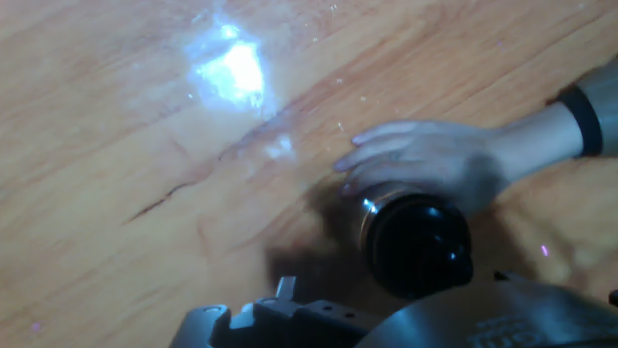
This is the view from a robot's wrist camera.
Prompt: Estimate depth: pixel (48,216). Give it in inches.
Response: 14.1 in

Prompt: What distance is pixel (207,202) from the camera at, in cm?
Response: 36.8 cm

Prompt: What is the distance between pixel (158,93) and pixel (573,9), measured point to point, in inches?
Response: 13.7 in

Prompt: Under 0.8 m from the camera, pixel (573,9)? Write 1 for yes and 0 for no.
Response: 1

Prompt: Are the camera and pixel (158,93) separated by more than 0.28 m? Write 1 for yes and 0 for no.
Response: 1

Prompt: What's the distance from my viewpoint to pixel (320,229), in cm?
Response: 37.8 cm

